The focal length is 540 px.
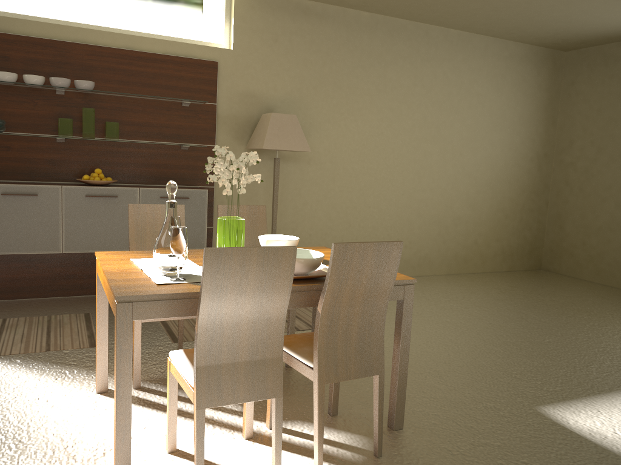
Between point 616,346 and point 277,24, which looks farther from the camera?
point 277,24

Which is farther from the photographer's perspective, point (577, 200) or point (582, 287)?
point (577, 200)

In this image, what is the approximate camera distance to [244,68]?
5360mm

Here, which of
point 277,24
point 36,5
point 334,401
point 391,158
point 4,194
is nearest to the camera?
point 334,401

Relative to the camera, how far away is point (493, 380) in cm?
348

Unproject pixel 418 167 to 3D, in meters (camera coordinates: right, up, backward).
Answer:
(1.29, 0.78, -6.45)

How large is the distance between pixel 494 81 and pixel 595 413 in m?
4.77

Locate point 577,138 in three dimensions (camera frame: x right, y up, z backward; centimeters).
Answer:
(351, 124, -709)

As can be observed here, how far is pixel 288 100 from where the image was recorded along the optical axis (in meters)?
5.61

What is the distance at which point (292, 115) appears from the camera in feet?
17.0

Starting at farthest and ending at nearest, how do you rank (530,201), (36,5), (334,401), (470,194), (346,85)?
1. (530,201)
2. (470,194)
3. (346,85)
4. (36,5)
5. (334,401)

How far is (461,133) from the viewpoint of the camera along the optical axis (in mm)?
6660

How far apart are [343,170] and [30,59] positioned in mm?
3196

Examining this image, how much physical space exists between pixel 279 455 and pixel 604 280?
5963mm

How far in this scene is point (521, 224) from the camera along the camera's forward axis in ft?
24.0

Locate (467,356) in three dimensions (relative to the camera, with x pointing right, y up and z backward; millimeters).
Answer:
(1139, -902, -3894)

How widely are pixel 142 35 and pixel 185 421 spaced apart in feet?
12.2

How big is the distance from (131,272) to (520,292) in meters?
4.88

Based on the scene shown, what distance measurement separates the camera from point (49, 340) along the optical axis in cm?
376

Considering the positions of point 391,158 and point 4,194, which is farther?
point 391,158

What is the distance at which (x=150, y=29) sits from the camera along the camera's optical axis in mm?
5041

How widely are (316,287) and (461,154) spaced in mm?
4820

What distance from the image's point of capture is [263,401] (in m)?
2.99
